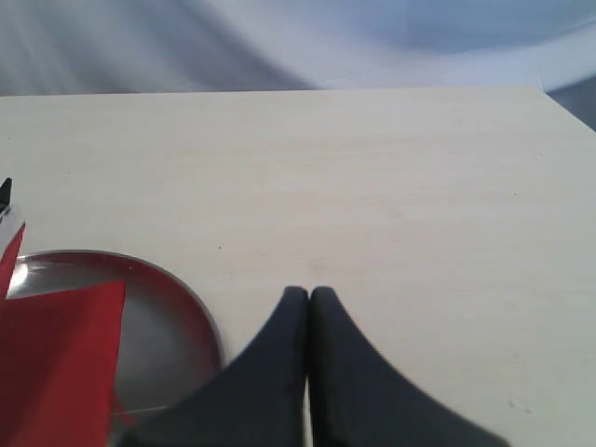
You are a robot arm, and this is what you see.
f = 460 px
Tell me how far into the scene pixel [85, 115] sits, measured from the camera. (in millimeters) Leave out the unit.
563

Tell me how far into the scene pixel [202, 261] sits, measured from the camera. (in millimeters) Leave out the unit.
367

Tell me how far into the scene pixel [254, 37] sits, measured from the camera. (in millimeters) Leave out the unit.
681

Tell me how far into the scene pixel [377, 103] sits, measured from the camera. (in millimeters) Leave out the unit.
598

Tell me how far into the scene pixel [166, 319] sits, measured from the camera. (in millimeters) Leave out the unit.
315

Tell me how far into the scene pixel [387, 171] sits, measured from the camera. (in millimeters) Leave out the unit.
470

